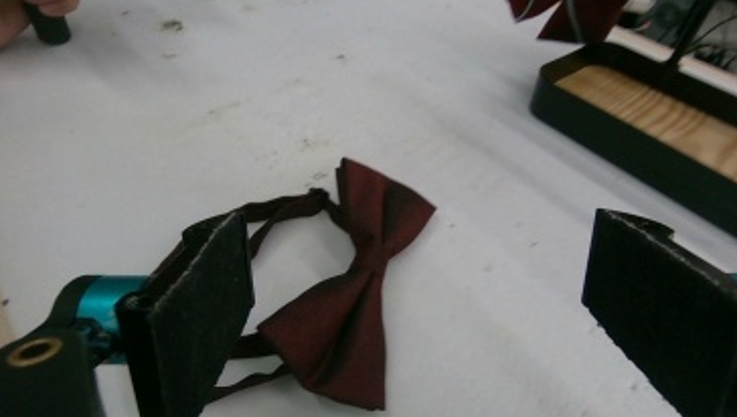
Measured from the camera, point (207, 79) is 33.2 cm away.
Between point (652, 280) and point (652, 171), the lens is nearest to point (652, 280).
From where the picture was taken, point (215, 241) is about 8.6 cm away.
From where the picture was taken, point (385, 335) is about 19.6 cm away.
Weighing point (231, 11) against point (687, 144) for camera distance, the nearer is point (687, 144).
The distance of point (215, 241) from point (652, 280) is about 8.4 cm.
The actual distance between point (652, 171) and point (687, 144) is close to 5.0 cm.
